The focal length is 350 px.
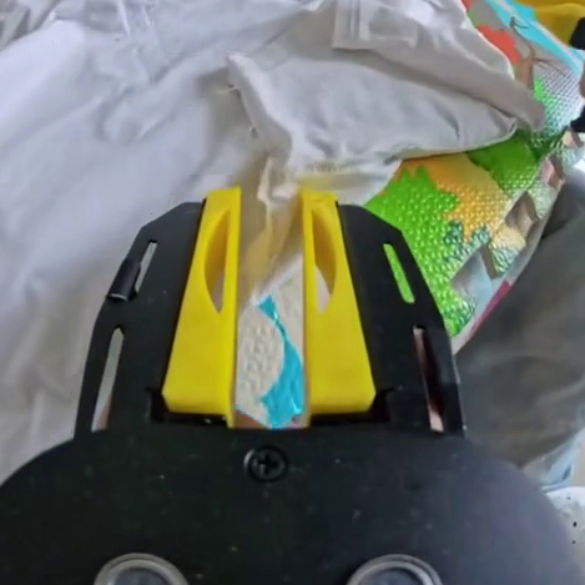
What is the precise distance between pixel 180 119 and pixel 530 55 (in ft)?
1.633

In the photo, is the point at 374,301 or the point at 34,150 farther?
the point at 34,150

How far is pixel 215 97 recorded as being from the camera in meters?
0.238

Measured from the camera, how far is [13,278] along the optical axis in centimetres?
18.5

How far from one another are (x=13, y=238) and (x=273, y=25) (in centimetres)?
29.4

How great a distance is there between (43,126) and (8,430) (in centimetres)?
22.0

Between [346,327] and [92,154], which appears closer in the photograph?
[346,327]

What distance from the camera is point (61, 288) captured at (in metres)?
0.192

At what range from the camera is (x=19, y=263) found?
18.9 centimetres

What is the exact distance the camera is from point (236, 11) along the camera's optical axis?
266mm

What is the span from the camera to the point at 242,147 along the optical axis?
23.0 cm

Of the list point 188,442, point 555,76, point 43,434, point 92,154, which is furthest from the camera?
point 555,76

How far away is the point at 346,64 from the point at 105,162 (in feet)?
0.710

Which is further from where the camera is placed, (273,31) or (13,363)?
(273,31)

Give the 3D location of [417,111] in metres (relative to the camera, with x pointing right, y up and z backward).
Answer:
(0.106, 0.142, -0.250)

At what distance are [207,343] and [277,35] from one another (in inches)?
12.20

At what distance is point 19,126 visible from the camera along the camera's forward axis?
206mm

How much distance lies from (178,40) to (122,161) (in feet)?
0.456

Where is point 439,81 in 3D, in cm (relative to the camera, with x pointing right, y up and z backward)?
(13.8, 18.2, -26.1)

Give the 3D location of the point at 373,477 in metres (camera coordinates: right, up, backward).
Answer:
(0.013, -0.031, -0.055)

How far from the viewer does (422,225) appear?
0.785ft

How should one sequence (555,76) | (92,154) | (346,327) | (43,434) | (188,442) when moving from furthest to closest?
(555,76) > (92,154) > (43,434) > (346,327) > (188,442)

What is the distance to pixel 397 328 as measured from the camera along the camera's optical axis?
8.0 cm
